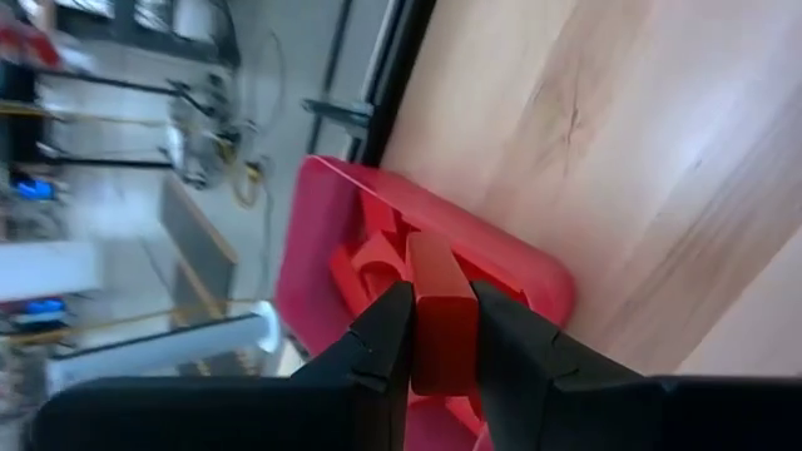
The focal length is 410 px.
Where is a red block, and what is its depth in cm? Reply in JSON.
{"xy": [440, 278], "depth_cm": 10.0}
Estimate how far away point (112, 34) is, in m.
2.125
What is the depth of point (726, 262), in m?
0.170
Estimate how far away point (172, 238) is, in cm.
338.2
